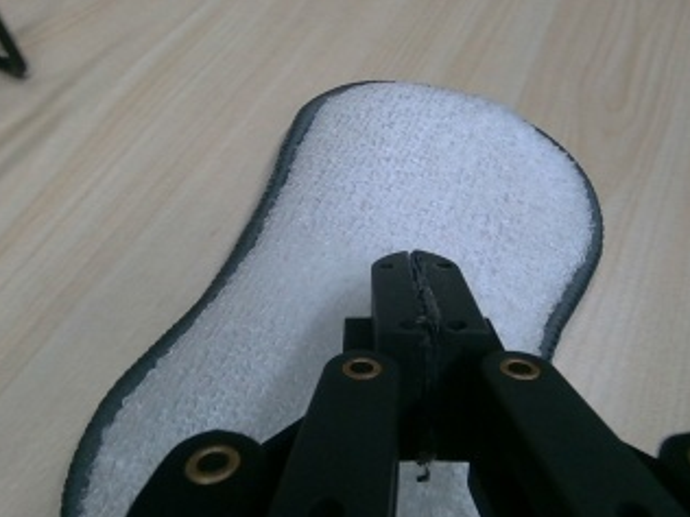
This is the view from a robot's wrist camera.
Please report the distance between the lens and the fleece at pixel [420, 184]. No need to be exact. approximately 16 centimetres
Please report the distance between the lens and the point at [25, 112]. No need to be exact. approximately 15 centimetres
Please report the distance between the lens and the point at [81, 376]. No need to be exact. approximately 12 centimetres
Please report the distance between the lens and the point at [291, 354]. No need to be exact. approximately 13 centimetres
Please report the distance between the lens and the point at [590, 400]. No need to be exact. approximately 13 centimetres
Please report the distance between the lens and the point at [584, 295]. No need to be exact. approximately 14 centimetres
